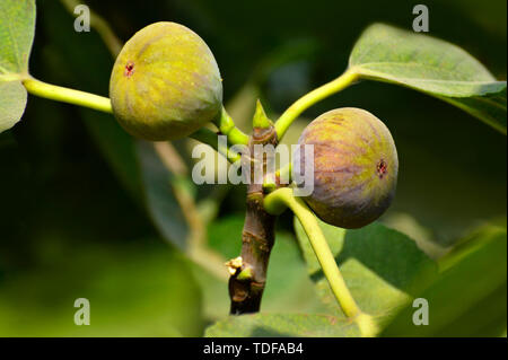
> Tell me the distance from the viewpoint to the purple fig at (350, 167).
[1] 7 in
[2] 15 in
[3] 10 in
[2] 15 in
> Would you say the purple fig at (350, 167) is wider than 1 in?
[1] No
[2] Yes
[2] Yes
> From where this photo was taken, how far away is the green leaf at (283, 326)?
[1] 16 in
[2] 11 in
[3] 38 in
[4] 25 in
[1] 16 in
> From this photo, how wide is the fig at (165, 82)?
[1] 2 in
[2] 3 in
[1] 2 in
